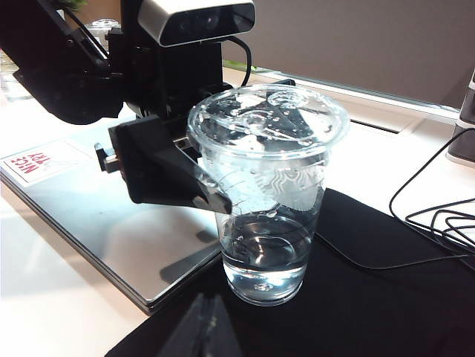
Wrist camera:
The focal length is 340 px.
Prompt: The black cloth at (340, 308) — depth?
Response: 25.4 cm

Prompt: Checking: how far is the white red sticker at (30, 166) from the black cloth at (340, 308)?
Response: 38.1 cm

